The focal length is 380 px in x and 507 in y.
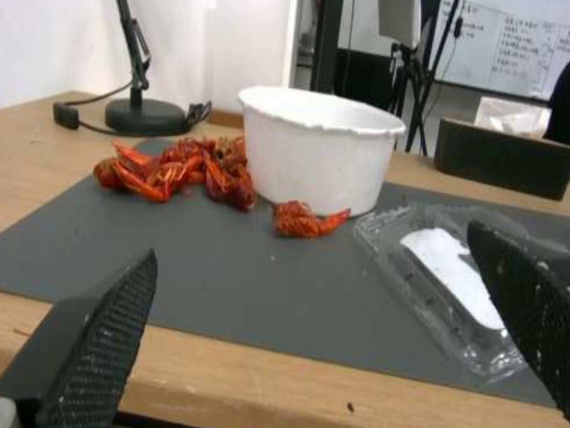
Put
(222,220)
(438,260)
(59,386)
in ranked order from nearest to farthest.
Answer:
(59,386)
(438,260)
(222,220)

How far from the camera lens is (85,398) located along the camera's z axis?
76 mm

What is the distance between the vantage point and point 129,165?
444mm

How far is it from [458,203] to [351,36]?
2.228 metres

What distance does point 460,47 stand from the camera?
2.445 metres

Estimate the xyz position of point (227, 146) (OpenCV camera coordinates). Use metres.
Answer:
(-0.088, -0.076, 0.560)

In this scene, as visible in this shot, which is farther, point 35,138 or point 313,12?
point 313,12

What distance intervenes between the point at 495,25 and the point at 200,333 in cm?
272.7

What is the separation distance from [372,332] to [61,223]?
0.300 meters

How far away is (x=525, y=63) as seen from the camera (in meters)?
2.462

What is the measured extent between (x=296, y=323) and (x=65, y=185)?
0.317 m

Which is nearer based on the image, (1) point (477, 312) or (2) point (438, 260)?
(1) point (477, 312)

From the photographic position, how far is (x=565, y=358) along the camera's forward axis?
81mm

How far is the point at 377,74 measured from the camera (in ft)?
8.563

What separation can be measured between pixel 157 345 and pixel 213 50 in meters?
0.599

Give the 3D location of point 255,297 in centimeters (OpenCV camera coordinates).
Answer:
(-2.6, 5.3, 31.2)

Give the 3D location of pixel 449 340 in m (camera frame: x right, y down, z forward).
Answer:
(0.128, 0.075, 0.295)

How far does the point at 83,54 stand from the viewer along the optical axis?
32.03 inches

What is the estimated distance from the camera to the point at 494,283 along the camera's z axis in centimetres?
10.9

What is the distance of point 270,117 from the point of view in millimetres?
431

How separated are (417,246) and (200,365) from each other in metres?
0.231

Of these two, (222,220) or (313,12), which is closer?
(222,220)

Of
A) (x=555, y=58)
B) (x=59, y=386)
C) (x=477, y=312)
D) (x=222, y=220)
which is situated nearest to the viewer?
(x=59, y=386)
